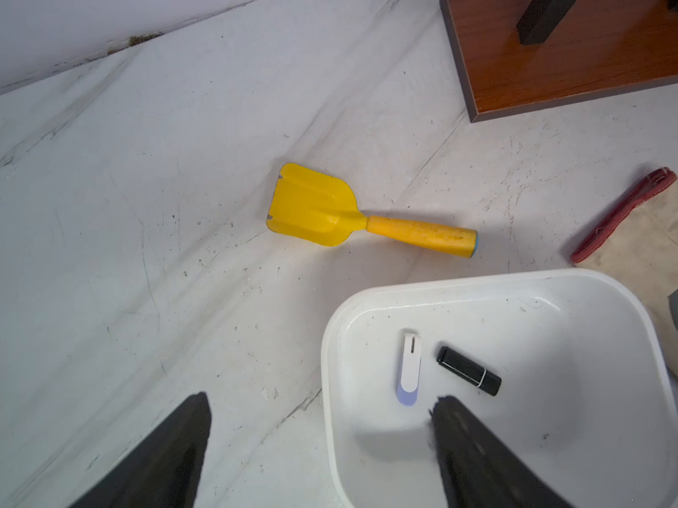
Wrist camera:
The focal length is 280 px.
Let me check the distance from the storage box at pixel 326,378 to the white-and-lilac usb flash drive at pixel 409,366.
93mm
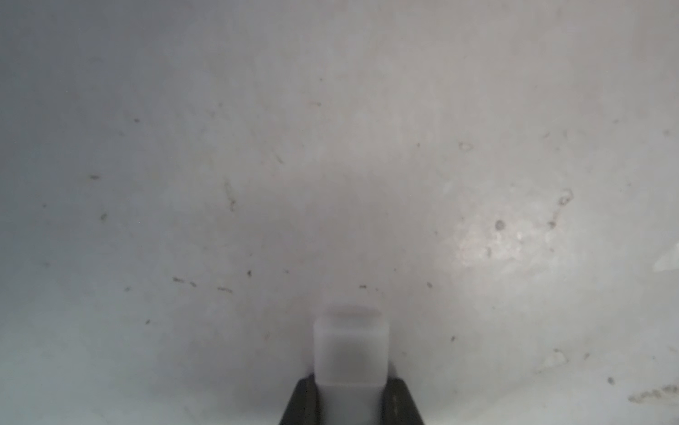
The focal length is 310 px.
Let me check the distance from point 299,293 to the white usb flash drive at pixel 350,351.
21mm
